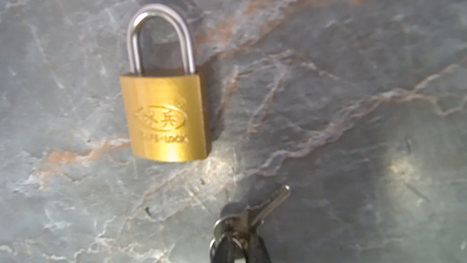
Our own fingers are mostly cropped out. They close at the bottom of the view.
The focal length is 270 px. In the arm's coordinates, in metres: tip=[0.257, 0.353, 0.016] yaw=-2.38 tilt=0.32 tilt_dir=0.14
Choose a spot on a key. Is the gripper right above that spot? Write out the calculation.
Key: at (262, 208)
Where the gripper would land: (240, 243)
Error right in the image ≈ 0.008 m
Error up in the image ≈ 0.016 m
Image right, in the arm's axes = (cos(yaw), sin(yaw)) = (cos(-2.38), sin(-2.38)) = (-0.724, -0.690)
Image up, in the arm's axes = (-sin(yaw), cos(yaw)) = (0.690, -0.724)
Move = error right · image right + error up · image up = 0.008 · (-0.724, -0.690) + 0.016 · (0.690, -0.724) = (0.005, -0.017) m
Goal = tip + move = (0.257, 0.353) + (0.005, -0.017) = (0.262, 0.336) m
Length of the move = √(0.005² + (-0.017)²) = 0.018 m
Lined up (within 0.02 m)? 0.018 < 0.02, so yes
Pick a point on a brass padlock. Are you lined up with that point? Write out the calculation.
Brass padlock: at (165, 118)
Where the gripper would land: (240, 243)
Error right in the image ≈ -0.019 m
Error up in the image ≈ 0.047 m
Image right, in the arm's axes = (cos(yaw), sin(yaw)) = (cos(-2.38), sin(-2.38)) = (-0.724, -0.690)
Image up, in the arm's axes = (-sin(yaw), cos(yaw)) = (0.690, -0.724)
Move = error right · image right + error up · image up = -0.019 · (-0.724, -0.690) + 0.047 · (0.690, -0.724) = (0.046, -0.021) m
Goal = tip + move = (0.257, 0.353) + (0.046, -0.021) = (0.303, 0.332) m
Length of the move = √(0.046² + (-0.021)²) = 0.051 m
Lined up (within 0.02 m)? 0.051 ≥ 0.02, so no
